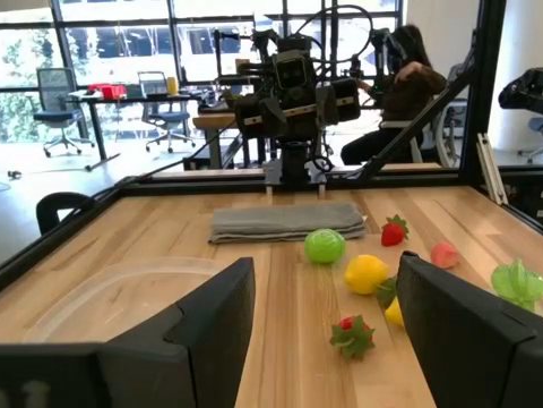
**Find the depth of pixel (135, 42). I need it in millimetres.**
3867 mm

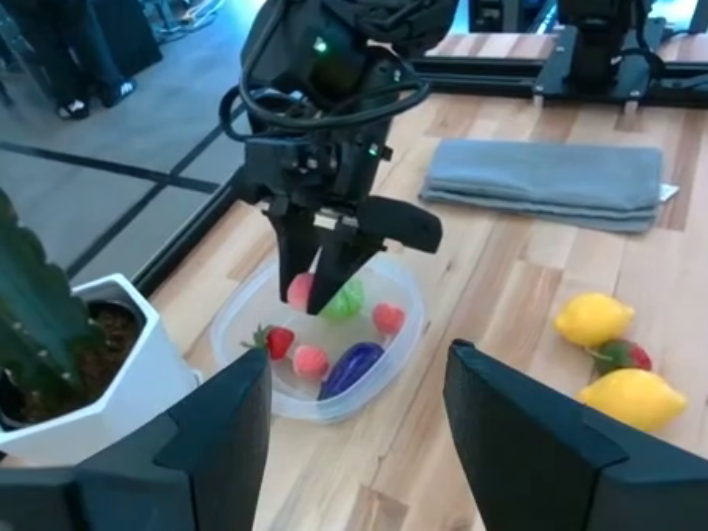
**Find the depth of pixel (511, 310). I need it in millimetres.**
479 mm

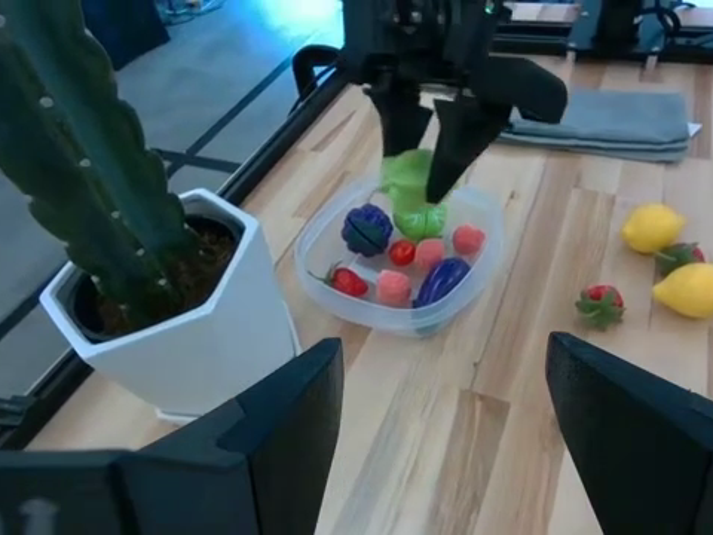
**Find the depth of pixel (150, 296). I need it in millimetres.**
308 mm

